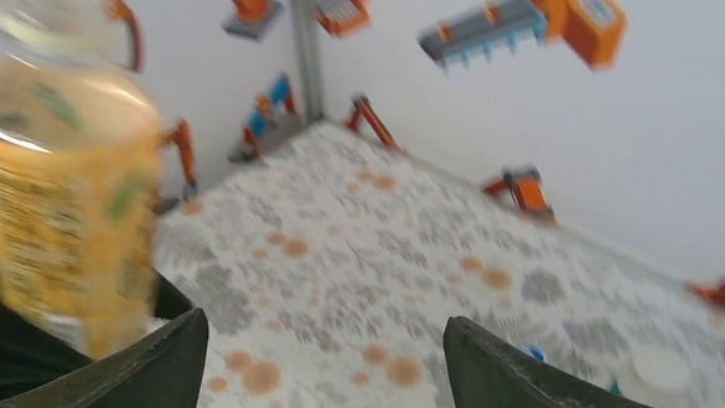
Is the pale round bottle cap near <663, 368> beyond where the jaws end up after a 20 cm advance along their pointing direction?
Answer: no
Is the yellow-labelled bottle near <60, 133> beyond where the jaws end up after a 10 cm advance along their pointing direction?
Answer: no
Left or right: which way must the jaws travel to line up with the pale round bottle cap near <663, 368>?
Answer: Right, that's it.
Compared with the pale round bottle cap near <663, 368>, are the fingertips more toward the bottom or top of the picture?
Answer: The fingertips are nearer the top of the picture than the pale round bottle cap near <663, 368>.
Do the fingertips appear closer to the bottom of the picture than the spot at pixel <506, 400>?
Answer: No.
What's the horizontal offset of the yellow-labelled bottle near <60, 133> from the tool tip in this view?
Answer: Around 8.3 cm to the left.
